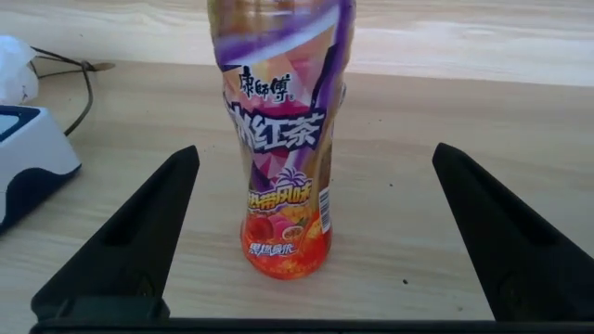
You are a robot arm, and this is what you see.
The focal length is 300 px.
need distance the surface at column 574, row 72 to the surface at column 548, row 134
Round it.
~19 cm

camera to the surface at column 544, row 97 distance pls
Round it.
~40 cm

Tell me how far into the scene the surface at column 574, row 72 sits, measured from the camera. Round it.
~43 cm

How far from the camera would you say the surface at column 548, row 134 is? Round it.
~33 cm

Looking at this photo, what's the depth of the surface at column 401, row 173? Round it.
~28 cm

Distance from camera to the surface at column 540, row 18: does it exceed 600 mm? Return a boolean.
false

